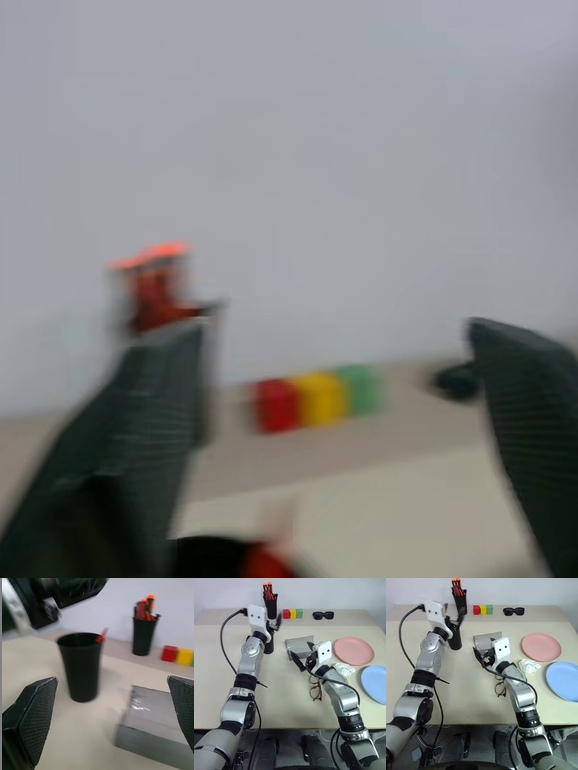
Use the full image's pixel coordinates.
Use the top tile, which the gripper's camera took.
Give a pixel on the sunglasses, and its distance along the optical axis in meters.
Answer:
(455,380), 0.502 meters

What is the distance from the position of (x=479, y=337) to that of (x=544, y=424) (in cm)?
3.1

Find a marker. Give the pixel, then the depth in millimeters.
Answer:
(265, 556), 165 millimeters

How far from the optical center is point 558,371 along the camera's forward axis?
2.82 inches

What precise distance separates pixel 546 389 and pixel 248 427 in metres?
0.413

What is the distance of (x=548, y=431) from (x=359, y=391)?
414 millimetres

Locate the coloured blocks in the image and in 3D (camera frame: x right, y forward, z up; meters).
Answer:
[317, 396], at (0.027, 0.456, -0.104)

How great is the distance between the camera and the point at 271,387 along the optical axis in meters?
0.457

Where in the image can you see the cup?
(215,559)

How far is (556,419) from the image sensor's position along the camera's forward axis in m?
0.068

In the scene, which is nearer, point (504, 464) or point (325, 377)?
point (504, 464)

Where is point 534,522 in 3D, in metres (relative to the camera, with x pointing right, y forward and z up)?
(0.040, 0.076, -0.038)

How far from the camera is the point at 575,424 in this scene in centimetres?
6.5

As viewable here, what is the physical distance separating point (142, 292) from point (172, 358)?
1.056ft

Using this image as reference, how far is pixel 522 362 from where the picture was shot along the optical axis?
79 mm

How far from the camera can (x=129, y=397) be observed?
6.7cm

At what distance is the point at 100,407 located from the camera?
2.59 inches

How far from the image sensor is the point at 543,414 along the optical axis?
72 millimetres

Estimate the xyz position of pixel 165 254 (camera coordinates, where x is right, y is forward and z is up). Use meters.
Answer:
(-0.106, 0.412, 0.030)
